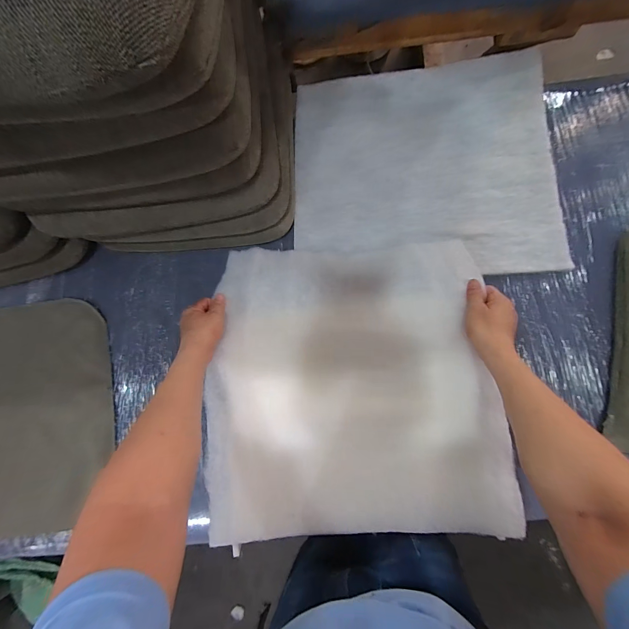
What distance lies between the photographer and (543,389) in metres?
0.391

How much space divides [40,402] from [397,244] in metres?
0.818

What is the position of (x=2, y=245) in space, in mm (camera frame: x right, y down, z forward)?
(-564, -124, 541)

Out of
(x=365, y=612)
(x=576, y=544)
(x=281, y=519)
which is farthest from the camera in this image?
(x=281, y=519)

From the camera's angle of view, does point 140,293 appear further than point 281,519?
Yes

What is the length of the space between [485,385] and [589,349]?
258mm

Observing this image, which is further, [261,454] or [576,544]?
[261,454]

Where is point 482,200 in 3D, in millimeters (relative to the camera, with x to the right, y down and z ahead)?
(346, -233, 616)

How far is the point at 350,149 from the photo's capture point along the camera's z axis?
66.9cm

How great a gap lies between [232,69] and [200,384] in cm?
41.8

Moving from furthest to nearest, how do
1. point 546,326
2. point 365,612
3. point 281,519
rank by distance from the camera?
point 546,326 > point 281,519 > point 365,612

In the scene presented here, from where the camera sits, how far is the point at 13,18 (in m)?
0.169

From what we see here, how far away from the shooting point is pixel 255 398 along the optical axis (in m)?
0.530

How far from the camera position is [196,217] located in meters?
0.518

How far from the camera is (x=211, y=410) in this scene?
1.775 ft

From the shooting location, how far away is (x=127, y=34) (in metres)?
0.180

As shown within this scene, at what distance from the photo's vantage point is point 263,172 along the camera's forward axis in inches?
19.25

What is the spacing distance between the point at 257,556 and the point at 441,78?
1649 mm

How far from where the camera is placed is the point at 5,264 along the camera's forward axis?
604 mm

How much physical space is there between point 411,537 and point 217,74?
0.724 m

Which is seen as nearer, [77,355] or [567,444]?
[567,444]

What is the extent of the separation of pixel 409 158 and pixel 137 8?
1.954ft

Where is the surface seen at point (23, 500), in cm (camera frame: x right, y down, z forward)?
(-59.8, 38.1, 61.4)
